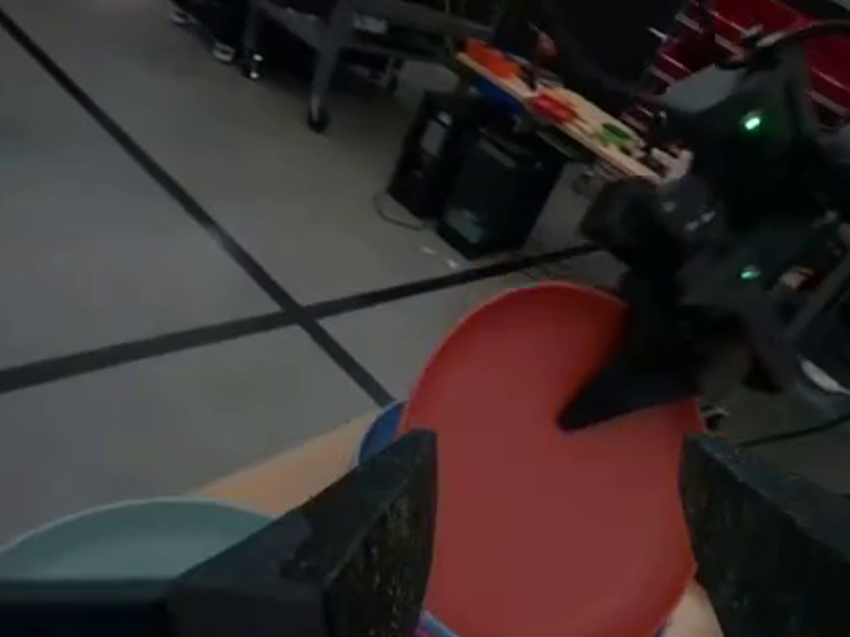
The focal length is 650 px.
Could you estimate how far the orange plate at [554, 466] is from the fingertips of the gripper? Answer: Around 27.1 cm.
